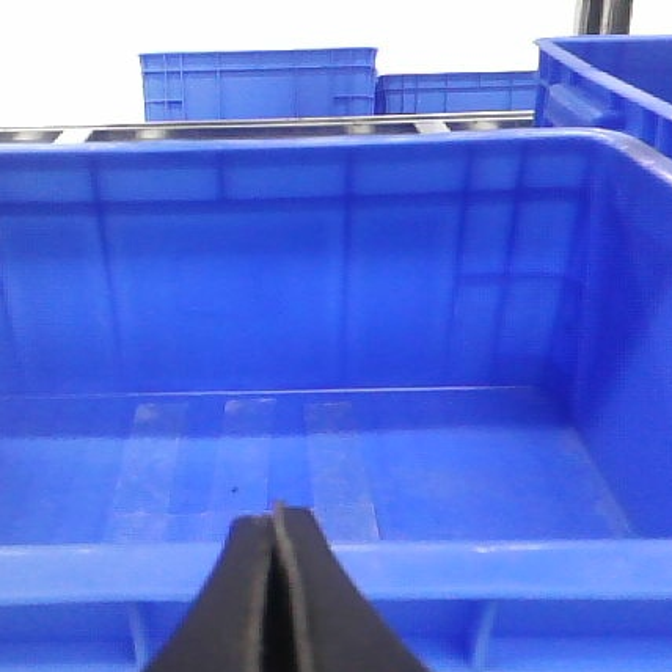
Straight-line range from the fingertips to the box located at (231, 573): 1.0 in.
